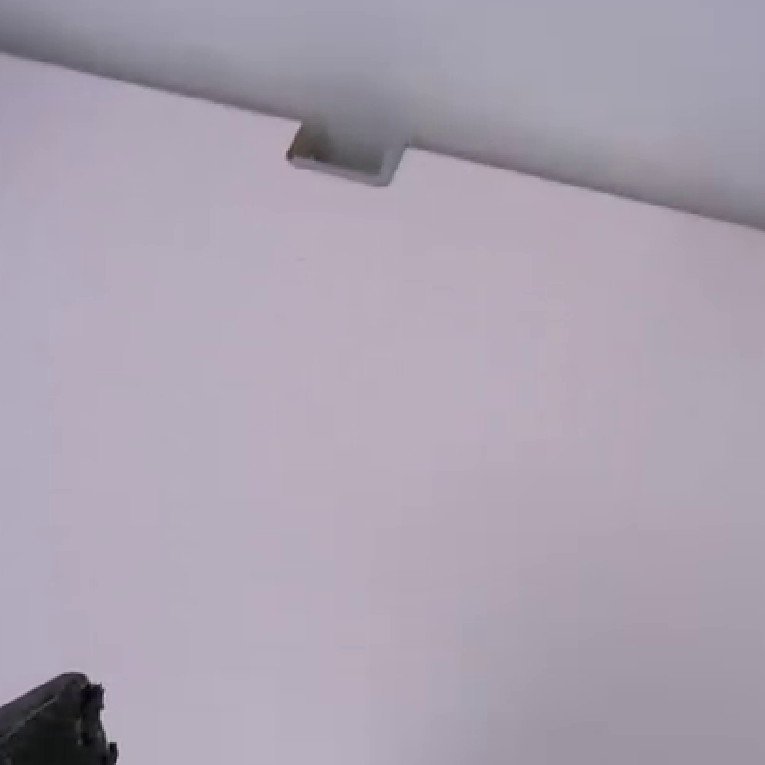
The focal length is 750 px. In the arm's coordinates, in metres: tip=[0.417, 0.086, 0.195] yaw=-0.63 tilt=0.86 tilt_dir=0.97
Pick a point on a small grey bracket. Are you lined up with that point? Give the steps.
Small grey bracket: at (347, 158)
Spot straight below the gripper: (487, 747)
Gap right in the image ≈ -0.076 m
Gap up in the image ≈ 0.321 m
Image right, in the arm's axes = (cos(yaw), sin(yaw)) = (cos(-0.63), sin(-0.63)) = (0.808, -0.589)
Image up, in the arm's axes = (-sin(yaw), cos(yaw)) = (0.589, 0.808)
Move = gap right * image right + gap up * image up = -0.076 * (0.808, -0.589) + 0.321 * (0.589, 0.808) = (0.128, 0.304) m
Target = tip + move = (0.417, 0.086) + (0.128, 0.304) = (0.545, 0.390) m
Distance to move = sqrt(0.128^2 + 0.304^2) = 0.330 m
Lined up (within 0.02 m)? 0.330 >= 0.02, so no
